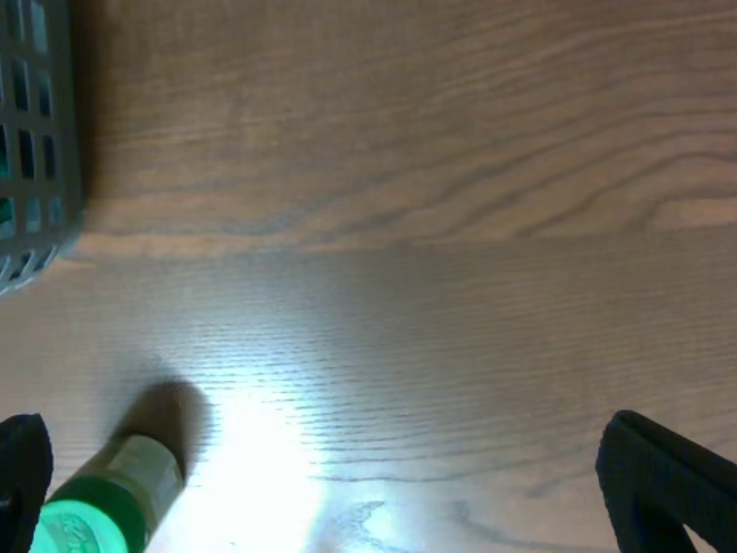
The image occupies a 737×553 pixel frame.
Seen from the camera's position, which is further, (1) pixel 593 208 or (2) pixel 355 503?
(2) pixel 355 503

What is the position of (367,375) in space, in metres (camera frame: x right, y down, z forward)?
(-0.001, 0.068, 0.342)

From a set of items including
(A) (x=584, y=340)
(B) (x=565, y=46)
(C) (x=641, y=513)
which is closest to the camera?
(C) (x=641, y=513)

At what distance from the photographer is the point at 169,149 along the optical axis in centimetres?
32.2

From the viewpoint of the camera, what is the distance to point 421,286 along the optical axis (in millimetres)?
332

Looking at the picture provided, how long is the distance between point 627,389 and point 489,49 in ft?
0.772

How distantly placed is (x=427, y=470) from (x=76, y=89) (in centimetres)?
35.3

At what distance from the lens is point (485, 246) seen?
1.074ft

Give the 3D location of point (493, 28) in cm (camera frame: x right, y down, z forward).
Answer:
(7.6, -15.1, 30.8)

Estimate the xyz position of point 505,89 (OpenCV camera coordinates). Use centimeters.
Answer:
(8.4, -11.5, 31.3)

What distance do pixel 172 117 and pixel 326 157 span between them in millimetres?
105

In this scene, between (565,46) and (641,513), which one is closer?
(641,513)

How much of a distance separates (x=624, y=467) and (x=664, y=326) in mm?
289

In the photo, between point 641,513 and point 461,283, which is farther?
point 461,283

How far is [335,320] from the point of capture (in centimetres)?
33.7

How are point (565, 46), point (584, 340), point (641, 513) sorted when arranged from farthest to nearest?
point (584, 340) → point (565, 46) → point (641, 513)

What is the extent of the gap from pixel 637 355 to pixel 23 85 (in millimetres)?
400

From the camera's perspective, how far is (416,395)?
34.3cm

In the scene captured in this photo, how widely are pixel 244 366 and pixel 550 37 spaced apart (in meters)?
0.287

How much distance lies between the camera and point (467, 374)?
340 mm

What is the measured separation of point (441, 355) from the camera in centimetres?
33.9

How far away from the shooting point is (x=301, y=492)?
35.6cm

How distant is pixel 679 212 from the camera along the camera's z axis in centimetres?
32.2
